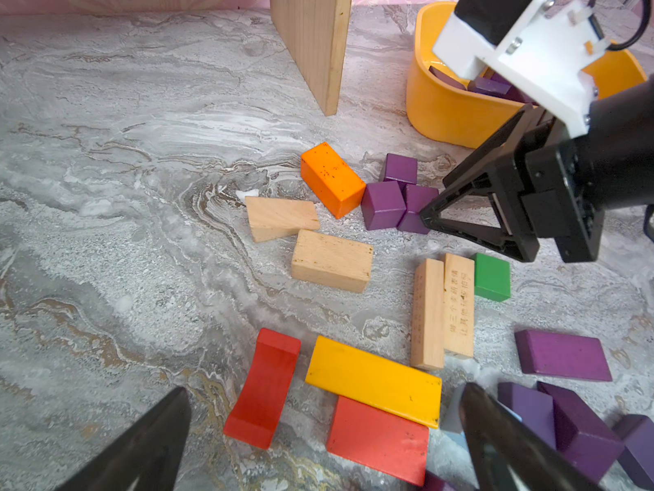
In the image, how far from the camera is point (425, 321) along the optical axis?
7.78 inches

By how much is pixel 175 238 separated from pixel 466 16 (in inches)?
9.70

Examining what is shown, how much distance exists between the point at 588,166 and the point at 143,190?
1.057 feet

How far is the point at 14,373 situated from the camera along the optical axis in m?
0.183

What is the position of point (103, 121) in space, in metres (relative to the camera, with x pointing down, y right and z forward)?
(-0.121, -0.232, 0.283)

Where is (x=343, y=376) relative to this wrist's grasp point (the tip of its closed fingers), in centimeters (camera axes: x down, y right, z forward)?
(3.3, 1.1, 9.0)

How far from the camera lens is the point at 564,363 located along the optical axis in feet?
0.675

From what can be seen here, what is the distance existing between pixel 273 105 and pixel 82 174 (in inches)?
7.79

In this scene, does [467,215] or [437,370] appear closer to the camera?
[437,370]

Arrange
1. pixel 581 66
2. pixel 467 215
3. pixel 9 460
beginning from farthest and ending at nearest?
1. pixel 467 215
2. pixel 9 460
3. pixel 581 66

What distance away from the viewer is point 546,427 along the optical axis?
186mm

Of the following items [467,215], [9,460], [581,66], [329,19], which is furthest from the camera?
[467,215]

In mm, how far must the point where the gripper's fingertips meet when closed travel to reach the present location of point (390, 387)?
107

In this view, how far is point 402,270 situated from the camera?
24.1 centimetres

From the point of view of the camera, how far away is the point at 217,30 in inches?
14.51

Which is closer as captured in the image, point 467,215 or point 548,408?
point 548,408

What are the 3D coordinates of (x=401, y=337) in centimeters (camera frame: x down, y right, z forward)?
(6.7, 5.8, 21.6)

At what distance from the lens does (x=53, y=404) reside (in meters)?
0.178

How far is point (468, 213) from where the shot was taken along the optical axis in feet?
0.902

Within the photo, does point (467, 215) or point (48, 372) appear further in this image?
point (467, 215)

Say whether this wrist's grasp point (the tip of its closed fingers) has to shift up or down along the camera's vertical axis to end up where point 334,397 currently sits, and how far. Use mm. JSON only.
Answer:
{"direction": "down", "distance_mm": 50}

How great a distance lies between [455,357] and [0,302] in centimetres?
33.9

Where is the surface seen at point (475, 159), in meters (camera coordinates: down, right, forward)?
(-0.064, 0.117, 0.216)

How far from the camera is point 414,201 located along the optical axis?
0.237 metres

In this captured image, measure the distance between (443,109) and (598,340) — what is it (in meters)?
0.223

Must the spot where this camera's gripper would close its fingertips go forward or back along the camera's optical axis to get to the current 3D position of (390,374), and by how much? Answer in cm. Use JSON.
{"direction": "forward", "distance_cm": 9.3}

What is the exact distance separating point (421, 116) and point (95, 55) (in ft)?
1.280
